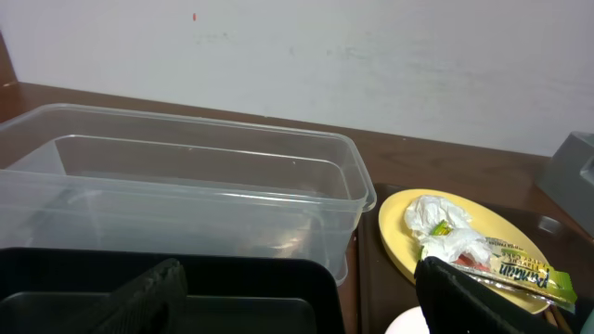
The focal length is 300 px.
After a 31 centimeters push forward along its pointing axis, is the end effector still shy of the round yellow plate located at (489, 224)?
no
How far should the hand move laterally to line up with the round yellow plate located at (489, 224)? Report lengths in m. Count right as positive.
0.24
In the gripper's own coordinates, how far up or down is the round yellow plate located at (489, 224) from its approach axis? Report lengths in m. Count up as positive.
-0.16
